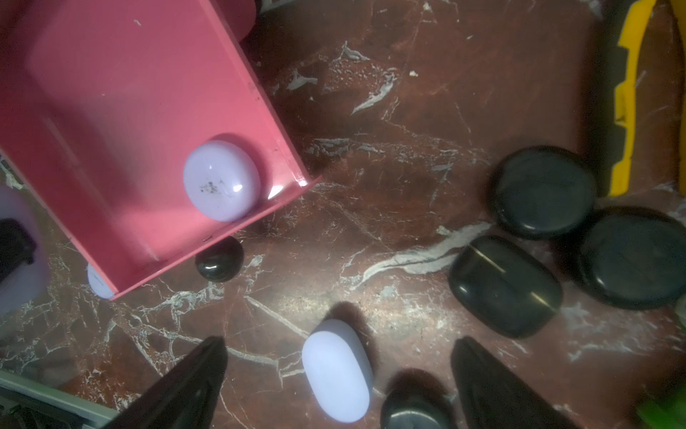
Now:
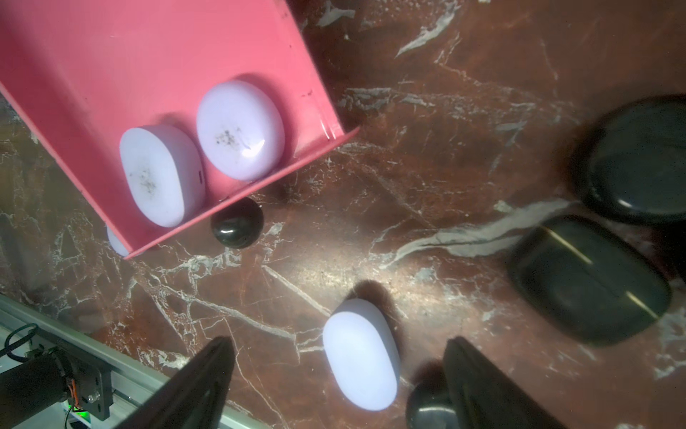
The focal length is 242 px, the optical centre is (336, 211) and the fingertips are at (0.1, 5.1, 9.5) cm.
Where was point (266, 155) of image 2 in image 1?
[244, 200]
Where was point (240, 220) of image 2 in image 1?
[222, 256]
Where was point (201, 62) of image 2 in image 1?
[186, 125]
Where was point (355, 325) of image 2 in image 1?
[331, 343]
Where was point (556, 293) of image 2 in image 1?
[484, 298]
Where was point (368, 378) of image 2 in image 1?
[344, 393]
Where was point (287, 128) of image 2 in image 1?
[262, 176]
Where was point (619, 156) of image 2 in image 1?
[513, 190]
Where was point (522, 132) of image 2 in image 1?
[451, 171]
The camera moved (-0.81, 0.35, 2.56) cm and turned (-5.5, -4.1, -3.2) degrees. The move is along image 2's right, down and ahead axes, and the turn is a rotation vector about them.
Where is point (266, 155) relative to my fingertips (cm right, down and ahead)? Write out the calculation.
Same point in image 1: (244, 200)
Lens distortion: small, but non-square pixels can throw off triangulation
Estimated depth ≈ 12.7 cm
Right of the camera ≈ -3.7 cm
Down from the camera ≈ -2.7 cm
From the fingertips = (right, down, depth) − fingertips = (-3.7, -2.7, 12.7) − (0.1, 5.1, 9.5) = (-3.8, -7.8, 3.2) cm
Between the fingers? no
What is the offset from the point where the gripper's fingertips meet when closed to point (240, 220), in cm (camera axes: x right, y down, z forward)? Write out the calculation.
Same point in image 1: (222, 256)
Lens distortion: small
With the camera's turn undone = (222, 256) rotated by (5.5, 4.1, 3.2) degrees = (242, 226)
Shift in y = 226 − 220 = 6 px, too small to triangulate
Estimated depth ≈ 13.9 cm
Right of the camera = (x − centre x) × depth ÷ focal length = (240 − 336) × 13.9 ÷ 242 = -5.5 cm
Down from the camera = (y − centre y) × depth ÷ focal length = (220 − 211) × 13.9 ÷ 242 = 0.5 cm
From the fingertips = (right, down, depth) − fingertips = (-5.5, 0.5, 13.9) − (0.1, 5.1, 9.5) = (-5.6, -4.6, 4.4) cm
Between the fingers? no
